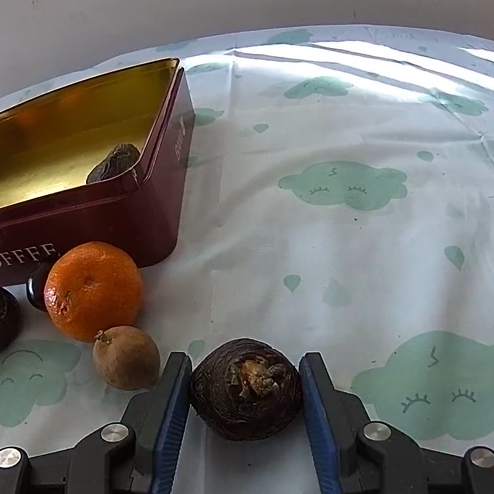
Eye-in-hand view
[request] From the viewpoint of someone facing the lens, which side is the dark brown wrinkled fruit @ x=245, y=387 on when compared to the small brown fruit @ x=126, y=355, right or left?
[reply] left
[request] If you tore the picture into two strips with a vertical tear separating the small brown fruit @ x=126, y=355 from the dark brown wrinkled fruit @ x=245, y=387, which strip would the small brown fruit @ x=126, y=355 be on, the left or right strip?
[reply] left
